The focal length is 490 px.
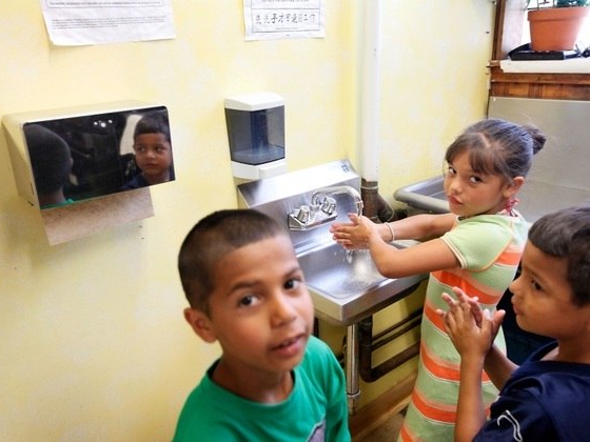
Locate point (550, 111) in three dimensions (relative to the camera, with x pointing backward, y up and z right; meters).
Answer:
(-1.87, 0.42, 0.96)

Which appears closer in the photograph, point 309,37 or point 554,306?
point 554,306

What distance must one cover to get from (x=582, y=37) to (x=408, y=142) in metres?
0.83

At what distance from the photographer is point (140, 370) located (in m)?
1.26

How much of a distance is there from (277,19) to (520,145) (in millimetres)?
689

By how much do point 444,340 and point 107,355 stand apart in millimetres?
833

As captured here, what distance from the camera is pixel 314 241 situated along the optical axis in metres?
1.56

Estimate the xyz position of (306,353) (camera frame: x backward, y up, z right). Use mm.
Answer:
(-884, -238, 20)

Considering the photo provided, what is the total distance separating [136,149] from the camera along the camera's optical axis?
100 cm

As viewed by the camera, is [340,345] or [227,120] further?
[340,345]

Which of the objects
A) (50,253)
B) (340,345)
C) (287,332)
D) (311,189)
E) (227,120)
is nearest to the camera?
(287,332)

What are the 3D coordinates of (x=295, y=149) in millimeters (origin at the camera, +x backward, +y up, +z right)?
(-1463, 212, 1)

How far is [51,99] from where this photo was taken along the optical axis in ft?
3.26

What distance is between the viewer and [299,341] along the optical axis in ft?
2.31

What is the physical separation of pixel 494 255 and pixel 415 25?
900mm

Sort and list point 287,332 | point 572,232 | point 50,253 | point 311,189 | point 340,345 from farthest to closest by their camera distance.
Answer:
1. point 340,345
2. point 311,189
3. point 50,253
4. point 572,232
5. point 287,332

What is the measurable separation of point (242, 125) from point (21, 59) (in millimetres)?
515

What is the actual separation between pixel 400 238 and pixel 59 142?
3.03 ft

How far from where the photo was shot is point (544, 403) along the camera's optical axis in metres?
0.78

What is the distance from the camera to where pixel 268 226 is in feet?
2.45

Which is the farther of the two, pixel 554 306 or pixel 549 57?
pixel 549 57

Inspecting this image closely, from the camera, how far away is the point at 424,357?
129 centimetres

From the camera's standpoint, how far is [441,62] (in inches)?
70.3
